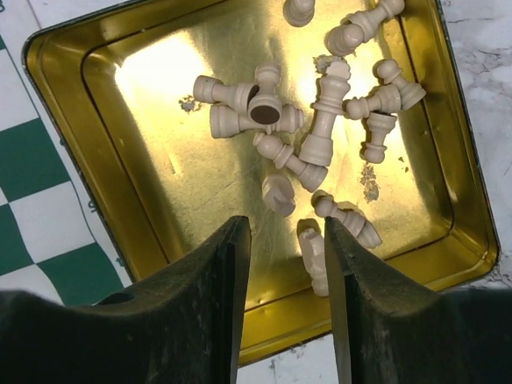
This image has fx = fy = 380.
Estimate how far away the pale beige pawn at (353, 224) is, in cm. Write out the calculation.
True size ≈ 4.4 cm
Opposite edges: (316, 199), (380, 243)
Apparent size = sqrt((380 - 316)^2 + (243 - 199)^2) = 78 px
Distance = focal length * true size / apparent size = 380 * 4.4 / 78 = 21.4 cm
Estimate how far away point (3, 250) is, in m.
0.214
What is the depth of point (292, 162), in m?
0.205
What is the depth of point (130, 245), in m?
0.174
